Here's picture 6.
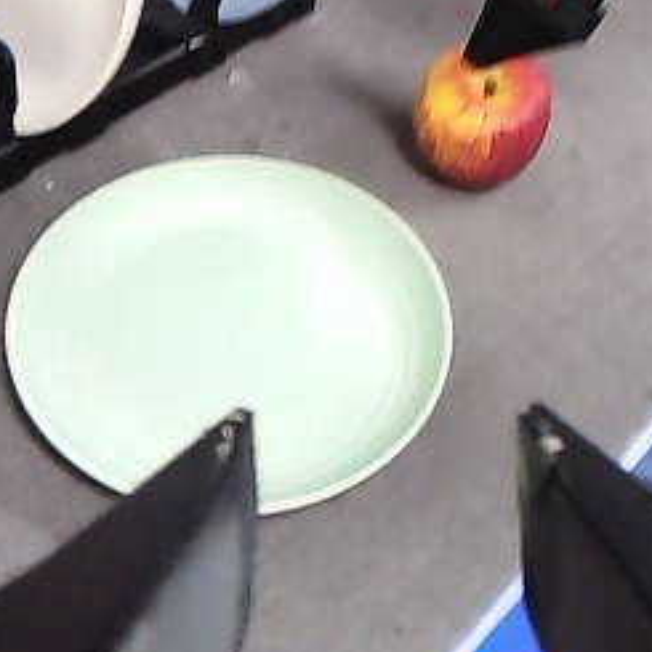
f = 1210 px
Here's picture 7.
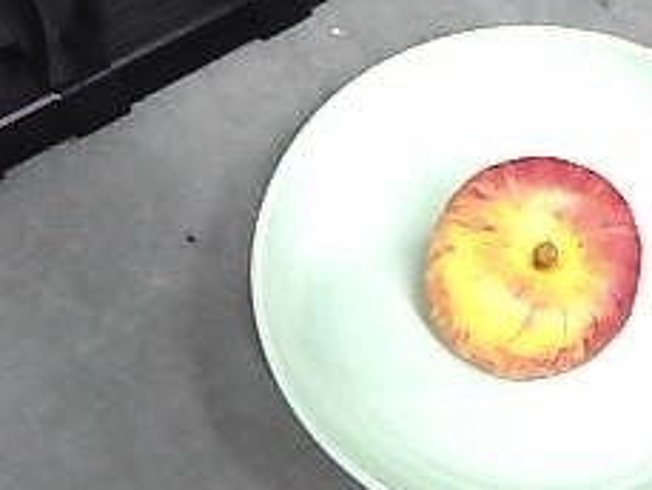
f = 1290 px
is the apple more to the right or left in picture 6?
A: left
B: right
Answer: B: right
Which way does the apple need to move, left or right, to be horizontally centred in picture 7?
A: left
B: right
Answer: A: left
